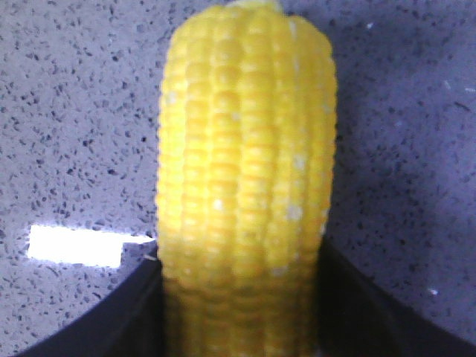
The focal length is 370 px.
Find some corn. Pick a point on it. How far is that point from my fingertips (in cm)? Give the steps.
Where the fingertips would meet: at (245, 270), depth: about 11.7 cm
Corn: at (247, 119), depth: about 8.6 cm
Ahead = object depth - fingertip depth = 8.6 - 11.7 = -3.1 cm
Right of the fingertips: about 0.0 cm
Down from the fingertips: about -4.4 cm
Straight-line distance = sqrt(ahead^2 + right^2 + down^2) = sqrt((-3.1)^2 + 0.0^2 + (-4.4)^2) = 5.4 cm
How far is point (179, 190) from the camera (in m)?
0.09
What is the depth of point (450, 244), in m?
0.14
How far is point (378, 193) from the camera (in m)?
0.14
